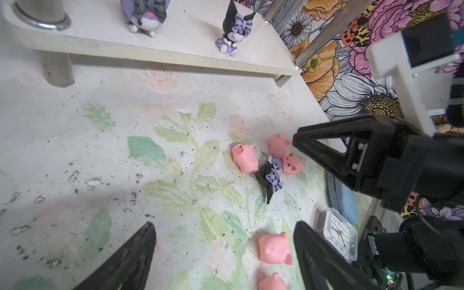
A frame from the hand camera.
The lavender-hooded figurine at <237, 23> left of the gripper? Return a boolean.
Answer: false
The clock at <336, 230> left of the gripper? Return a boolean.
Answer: false
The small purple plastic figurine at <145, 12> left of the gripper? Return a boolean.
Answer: true
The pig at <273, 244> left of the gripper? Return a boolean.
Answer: false
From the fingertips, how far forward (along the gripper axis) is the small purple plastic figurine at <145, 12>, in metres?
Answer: about 0.121m
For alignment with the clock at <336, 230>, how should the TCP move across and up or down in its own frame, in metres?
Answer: right 0.192m; down 0.169m
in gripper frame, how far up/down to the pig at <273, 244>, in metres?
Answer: down 0.107m
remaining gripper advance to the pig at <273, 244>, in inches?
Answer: about 2.4in
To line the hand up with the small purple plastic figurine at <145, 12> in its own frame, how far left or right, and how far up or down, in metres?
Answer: left 0.071m; up 0.118m
